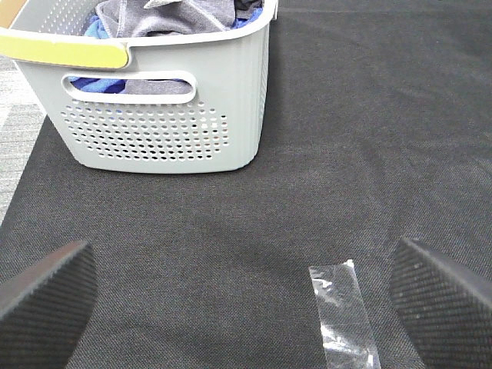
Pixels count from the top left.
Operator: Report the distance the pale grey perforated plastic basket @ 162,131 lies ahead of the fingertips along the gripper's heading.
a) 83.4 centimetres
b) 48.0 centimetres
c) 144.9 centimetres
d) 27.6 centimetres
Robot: d)
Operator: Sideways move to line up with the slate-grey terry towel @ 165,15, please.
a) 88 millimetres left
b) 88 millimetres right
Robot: a)
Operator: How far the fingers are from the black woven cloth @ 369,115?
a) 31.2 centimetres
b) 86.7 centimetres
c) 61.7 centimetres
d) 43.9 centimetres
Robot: d)
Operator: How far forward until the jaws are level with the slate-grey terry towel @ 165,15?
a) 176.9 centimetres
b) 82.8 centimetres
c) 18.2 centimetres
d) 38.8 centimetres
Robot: d)
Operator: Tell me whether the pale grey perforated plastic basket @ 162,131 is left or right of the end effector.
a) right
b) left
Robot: b)
